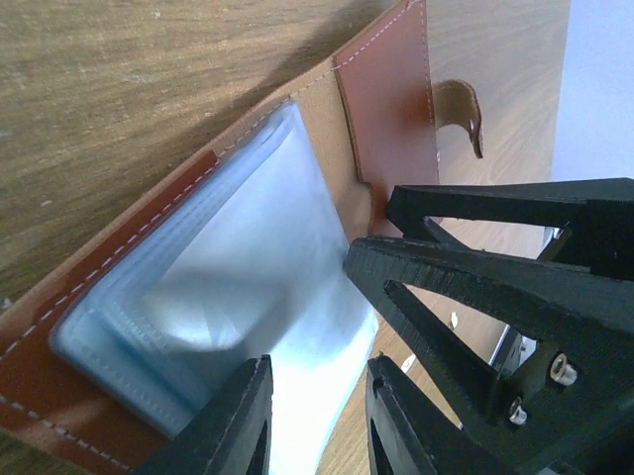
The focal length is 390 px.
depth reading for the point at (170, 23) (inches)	2.9
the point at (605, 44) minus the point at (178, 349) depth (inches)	13.5
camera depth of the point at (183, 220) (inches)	3.1
